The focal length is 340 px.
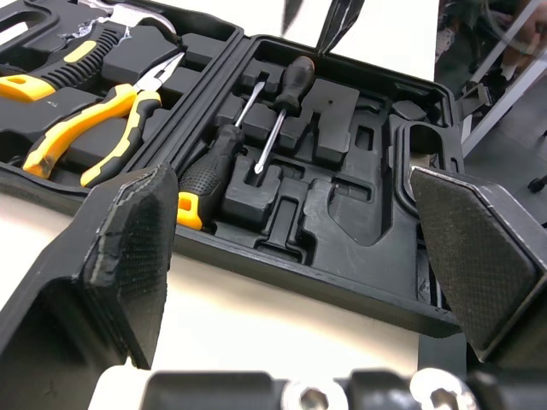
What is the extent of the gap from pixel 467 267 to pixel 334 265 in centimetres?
11.2

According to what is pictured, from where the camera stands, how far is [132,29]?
0.931ft

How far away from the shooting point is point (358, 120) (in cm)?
28.5

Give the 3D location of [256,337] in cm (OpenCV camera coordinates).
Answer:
(-0.8, 6.8, 17.1)

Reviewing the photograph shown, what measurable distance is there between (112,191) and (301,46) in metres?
0.286

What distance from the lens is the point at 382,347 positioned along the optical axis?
0.578 feet

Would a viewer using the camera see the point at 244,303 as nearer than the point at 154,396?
No

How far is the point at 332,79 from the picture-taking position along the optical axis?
319 millimetres

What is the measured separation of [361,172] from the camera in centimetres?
24.8

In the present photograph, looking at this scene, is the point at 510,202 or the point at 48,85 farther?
the point at 48,85

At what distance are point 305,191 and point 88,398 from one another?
17.7cm

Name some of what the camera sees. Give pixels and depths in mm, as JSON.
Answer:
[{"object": "yellow-tipped screwdriver", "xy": [208, 166], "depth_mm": 206}, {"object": "black-handled screwdriver", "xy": [289, 90], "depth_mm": 265}]

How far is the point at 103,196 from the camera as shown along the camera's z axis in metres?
0.067

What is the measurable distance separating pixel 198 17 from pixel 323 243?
9.74 inches

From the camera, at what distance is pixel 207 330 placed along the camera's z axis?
0.555 feet

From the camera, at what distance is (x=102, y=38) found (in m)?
0.266

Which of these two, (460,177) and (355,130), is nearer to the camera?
(460,177)

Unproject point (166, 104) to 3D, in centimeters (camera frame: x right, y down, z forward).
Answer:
(-7.8, -7.3, 24.7)
